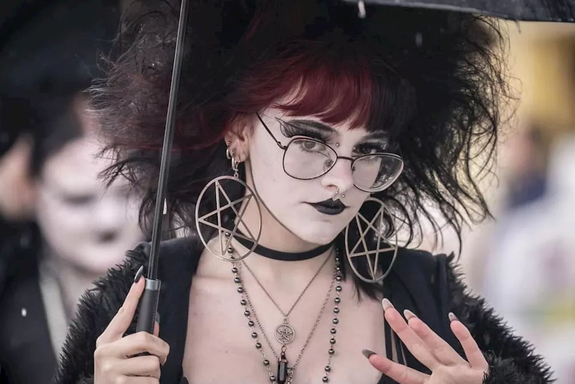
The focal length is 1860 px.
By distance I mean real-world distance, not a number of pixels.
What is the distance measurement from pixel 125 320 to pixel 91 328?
0.57 m

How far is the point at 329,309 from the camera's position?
433cm

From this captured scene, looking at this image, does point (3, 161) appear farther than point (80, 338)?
Yes

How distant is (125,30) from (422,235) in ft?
3.03

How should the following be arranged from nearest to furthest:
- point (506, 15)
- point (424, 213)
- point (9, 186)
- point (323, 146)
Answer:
point (506, 15) < point (323, 146) < point (424, 213) < point (9, 186)

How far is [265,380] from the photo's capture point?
13.4 feet

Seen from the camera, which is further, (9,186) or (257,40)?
(9,186)

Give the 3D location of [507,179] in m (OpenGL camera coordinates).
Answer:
(1.42, 0.08, -11.98)

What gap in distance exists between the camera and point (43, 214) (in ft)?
23.1

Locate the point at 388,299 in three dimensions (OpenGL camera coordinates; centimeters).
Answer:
(24, -25, -436)

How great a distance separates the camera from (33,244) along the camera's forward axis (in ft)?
23.0

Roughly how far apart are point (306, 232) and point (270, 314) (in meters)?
0.36

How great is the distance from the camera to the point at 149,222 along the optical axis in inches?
192

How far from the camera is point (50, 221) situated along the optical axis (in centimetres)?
704

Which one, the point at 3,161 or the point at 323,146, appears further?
the point at 3,161

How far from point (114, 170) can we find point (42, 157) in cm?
249

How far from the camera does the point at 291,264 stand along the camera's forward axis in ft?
14.2

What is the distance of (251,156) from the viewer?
4162mm

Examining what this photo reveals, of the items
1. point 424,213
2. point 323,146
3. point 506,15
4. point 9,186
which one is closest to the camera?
point 506,15

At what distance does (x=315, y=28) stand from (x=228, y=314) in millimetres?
716

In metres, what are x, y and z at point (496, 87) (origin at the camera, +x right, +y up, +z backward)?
(0.51, 0.25, -4.50)

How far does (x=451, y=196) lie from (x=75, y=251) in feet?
9.08

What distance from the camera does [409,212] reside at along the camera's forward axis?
4.70 m
